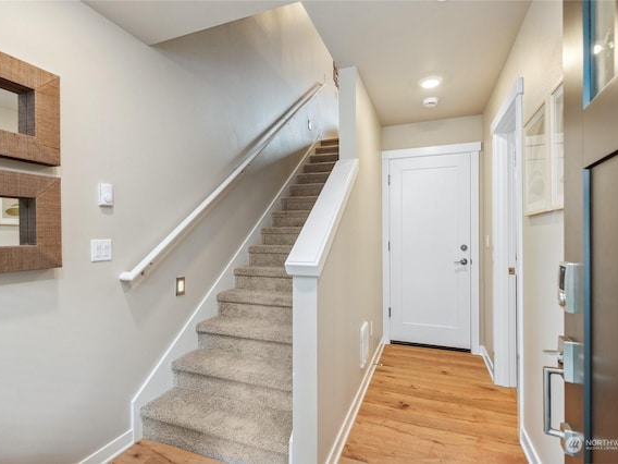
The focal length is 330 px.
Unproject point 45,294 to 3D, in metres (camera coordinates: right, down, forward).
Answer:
(-1.14, 0.27, 1.38)

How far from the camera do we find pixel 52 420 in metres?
1.41

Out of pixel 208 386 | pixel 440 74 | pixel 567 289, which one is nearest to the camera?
pixel 567 289

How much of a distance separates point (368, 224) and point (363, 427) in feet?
4.93

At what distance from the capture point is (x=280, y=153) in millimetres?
3598

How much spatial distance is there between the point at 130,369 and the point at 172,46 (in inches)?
77.8

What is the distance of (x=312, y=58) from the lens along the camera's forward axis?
493 cm

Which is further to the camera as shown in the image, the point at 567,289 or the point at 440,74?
the point at 440,74

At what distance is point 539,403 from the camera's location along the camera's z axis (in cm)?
161

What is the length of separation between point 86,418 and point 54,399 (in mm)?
211

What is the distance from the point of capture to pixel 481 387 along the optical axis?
101 inches

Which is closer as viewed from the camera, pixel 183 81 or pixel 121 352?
pixel 121 352

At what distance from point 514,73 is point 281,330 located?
213 centimetres

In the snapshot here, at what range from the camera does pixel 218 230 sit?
100 inches

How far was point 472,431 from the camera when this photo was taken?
6.56 feet

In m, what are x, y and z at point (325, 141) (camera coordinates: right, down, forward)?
(0.25, -1.39, 5.04)

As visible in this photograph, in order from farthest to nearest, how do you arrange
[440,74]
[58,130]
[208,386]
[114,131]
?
[440,74] > [208,386] > [114,131] > [58,130]

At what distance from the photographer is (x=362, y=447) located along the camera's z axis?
1833mm

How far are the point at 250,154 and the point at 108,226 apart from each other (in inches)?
61.7

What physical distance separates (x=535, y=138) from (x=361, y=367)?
1.76 metres

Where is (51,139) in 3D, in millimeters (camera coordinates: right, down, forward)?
(-1097, -391, 1359)

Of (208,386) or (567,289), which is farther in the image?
(208,386)

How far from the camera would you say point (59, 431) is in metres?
1.44
